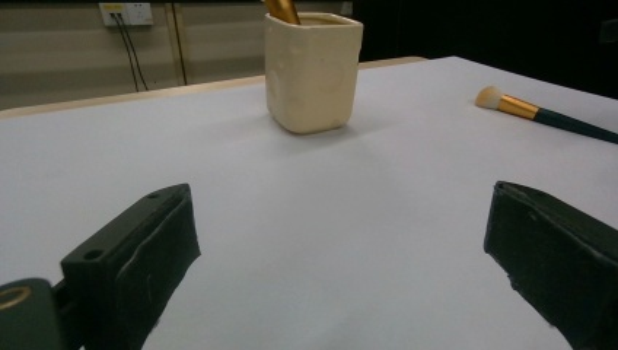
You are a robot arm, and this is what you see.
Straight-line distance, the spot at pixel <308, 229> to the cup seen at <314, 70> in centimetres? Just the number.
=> 15.6
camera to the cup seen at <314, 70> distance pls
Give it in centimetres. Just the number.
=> 29.7
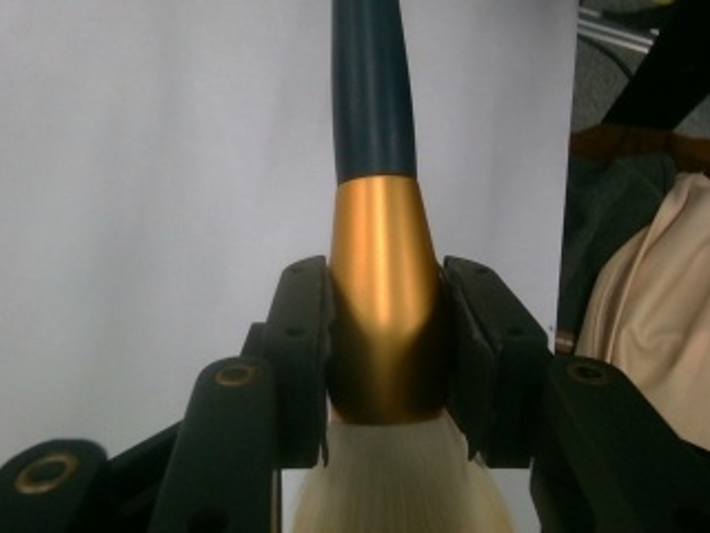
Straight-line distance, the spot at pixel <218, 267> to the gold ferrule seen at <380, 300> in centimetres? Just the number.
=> 13.7
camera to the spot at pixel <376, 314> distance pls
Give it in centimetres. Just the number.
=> 8.0
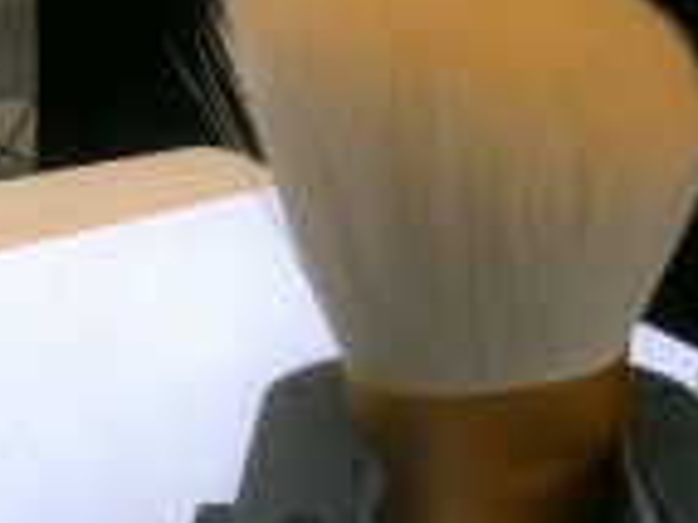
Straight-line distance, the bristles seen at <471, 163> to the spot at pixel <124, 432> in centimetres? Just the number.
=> 31.4
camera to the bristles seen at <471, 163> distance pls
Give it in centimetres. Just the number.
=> 7.3
